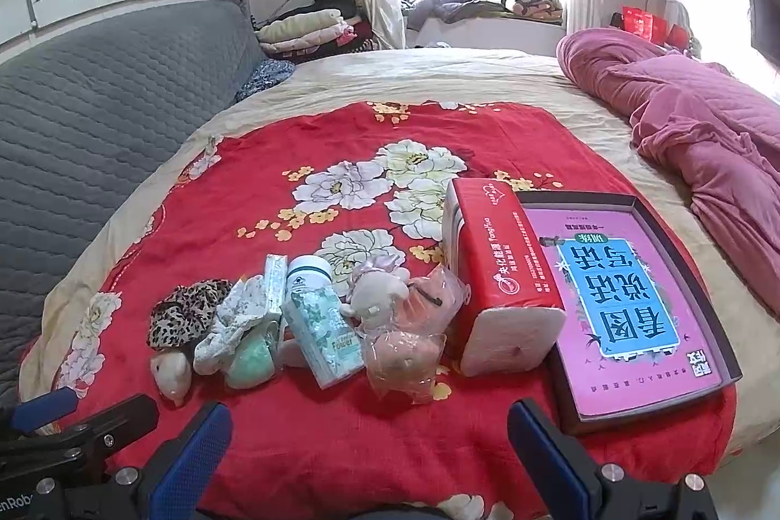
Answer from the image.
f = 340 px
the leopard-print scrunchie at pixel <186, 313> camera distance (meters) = 0.290
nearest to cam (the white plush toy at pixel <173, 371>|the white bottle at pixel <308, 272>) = white plush toy
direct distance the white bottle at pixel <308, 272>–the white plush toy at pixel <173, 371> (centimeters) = 16.3
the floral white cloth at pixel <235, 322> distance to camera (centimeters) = 26.1
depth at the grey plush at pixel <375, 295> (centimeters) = 27.3
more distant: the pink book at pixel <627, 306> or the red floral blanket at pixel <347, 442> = pink book
